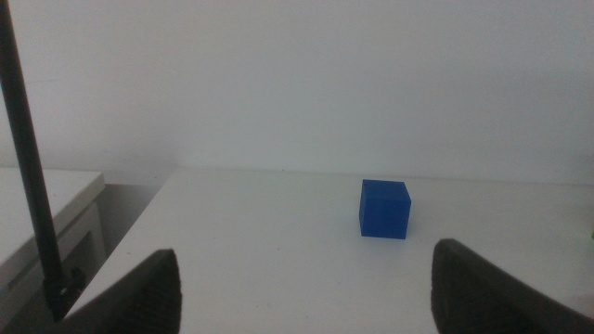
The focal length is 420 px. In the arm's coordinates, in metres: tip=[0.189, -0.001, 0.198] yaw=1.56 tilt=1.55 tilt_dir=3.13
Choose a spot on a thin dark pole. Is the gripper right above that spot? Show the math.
Thin dark pole: at (32, 186)
Spot straight below the gripper: below the image
Offset right in the image ≈ -0.273 m
Offset up in the image ≈ 0.298 m
Image right, in the arm's axes = (cos(yaw), sin(yaw)) = (cos(1.56), sin(1.56)) = (0.011, 1.000)
Image up, in the arm's axes = (-sin(yaw), cos(yaw)) = (-1.000, 0.011)
Move = offset right * image right + offset up * image up = -0.273 * (0.011, 1.000) + 0.298 * (-1.000, 0.011) = (-0.301, -0.270) m
New position = tip + move = (0.189, -0.001) + (-0.301, -0.270) = (-0.112, -0.271) m
Length of the move = sqrt((-0.301)^2 + (-0.270)^2) = 0.404 m
Lined up (within 0.02 m)? 0.404 >= 0.02, so no
